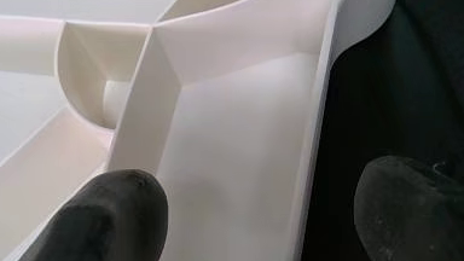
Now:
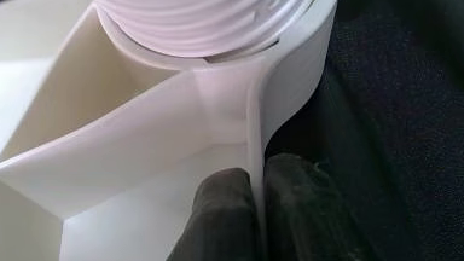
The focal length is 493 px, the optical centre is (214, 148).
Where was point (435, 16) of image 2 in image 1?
out of view
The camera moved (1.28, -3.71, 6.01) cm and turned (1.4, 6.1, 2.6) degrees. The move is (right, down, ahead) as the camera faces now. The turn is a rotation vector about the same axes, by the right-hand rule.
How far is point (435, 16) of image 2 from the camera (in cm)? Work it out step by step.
Same point in image 1: out of view, so can't triangulate
Depth ≈ 14.0 cm
